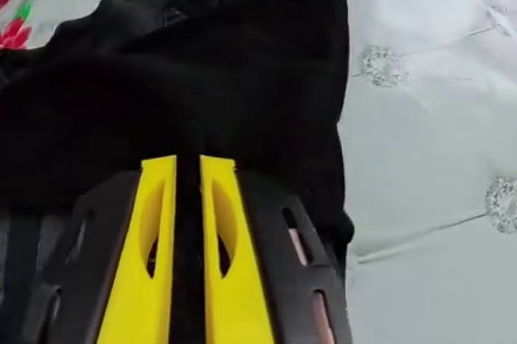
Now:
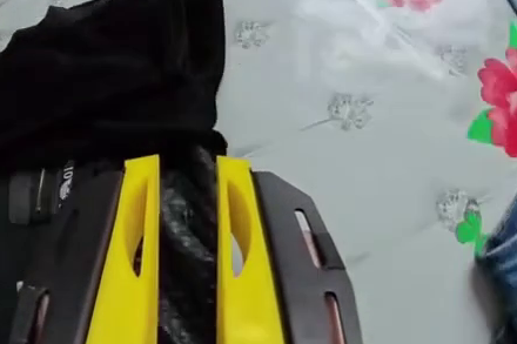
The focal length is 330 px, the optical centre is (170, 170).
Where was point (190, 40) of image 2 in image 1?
[299, 60]
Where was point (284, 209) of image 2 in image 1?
moved
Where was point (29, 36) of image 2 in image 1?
[75, 31]
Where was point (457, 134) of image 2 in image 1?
out of view
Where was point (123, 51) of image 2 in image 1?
[202, 64]
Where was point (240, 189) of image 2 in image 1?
moved
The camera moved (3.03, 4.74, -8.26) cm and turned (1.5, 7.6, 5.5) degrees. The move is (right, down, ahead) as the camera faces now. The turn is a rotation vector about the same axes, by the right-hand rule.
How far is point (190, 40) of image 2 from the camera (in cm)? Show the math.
Match in image 1: (299, 60)
Lens distortion: too large to triangulate
Depth by eye ≈ 28.8 cm
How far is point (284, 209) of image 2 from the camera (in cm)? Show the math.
Match in image 1: it moved, so can't triangulate
Depth by eye ≈ 9.1 cm
